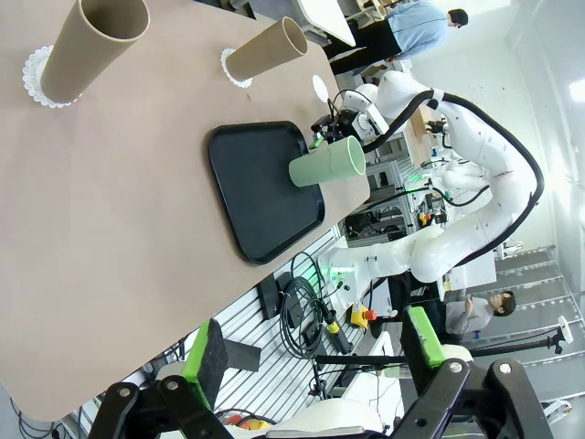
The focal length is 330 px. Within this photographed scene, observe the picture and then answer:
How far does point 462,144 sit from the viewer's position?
0.720m

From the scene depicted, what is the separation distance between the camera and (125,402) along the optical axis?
80 millimetres

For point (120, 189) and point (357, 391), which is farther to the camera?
point (357, 391)

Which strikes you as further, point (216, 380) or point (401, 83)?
point (401, 83)

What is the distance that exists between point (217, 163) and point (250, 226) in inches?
5.17

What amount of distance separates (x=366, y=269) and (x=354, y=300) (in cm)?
13.9

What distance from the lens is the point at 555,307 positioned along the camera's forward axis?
132.25 inches

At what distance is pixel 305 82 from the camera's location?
3.028ft

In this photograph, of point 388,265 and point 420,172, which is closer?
point 388,265

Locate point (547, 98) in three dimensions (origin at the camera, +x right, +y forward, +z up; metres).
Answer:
(3.313, 3.107, 1.594)

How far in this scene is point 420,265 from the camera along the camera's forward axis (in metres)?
0.916

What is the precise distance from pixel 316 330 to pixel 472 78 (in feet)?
15.667

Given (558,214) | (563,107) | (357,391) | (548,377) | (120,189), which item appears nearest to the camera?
(120,189)

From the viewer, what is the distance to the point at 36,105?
306 millimetres

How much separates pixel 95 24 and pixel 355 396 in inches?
44.92

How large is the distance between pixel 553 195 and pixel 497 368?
5.394m

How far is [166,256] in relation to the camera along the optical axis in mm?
447

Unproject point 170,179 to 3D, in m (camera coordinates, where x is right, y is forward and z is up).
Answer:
(-0.181, 0.476, 0.065)

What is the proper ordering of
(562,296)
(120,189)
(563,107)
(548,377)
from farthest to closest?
(562,296), (563,107), (548,377), (120,189)

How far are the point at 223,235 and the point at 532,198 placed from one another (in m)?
0.730

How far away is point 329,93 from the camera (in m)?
1.058

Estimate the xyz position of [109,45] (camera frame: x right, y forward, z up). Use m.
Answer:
(-0.175, 0.254, 0.171)

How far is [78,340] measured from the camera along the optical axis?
0.313 metres
